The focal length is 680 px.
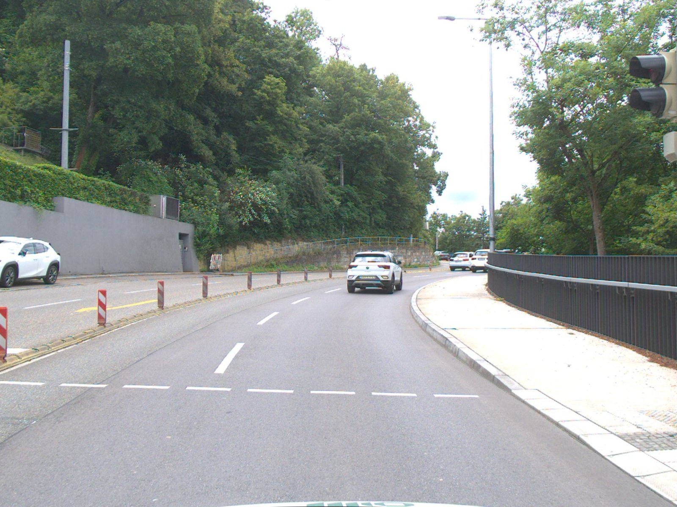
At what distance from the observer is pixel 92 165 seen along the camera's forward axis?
135ft

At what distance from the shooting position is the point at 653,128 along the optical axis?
1831cm

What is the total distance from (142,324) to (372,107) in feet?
157

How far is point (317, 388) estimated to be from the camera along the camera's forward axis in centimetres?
786

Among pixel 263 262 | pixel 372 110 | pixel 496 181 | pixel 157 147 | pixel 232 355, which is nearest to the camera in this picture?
pixel 232 355

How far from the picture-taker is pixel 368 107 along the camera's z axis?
60.1 meters

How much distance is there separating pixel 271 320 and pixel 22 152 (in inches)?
1157

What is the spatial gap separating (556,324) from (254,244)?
1424 inches

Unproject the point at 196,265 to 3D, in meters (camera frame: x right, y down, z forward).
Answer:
(-8.50, 0.70, 40.66)

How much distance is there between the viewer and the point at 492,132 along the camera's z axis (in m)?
26.8

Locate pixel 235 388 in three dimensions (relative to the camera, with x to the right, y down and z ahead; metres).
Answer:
(-1.17, 1.46, 7.75)

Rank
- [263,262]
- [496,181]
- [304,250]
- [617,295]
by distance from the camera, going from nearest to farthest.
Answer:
[617,295] < [496,181] < [263,262] < [304,250]

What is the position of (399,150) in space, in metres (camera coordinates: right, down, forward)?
(5.67, -9.21, 63.88)

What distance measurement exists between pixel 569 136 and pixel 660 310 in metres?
14.6

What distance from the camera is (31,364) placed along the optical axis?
29.2 feet

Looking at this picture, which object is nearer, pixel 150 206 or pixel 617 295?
pixel 617 295

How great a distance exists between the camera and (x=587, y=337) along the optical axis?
1161 centimetres

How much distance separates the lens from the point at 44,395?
23.2 feet

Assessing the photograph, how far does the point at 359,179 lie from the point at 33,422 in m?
55.0

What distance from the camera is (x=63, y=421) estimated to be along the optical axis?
6092 millimetres

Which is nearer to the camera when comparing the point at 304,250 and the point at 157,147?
the point at 157,147

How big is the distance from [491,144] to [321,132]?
109 ft

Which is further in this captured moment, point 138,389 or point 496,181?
point 496,181
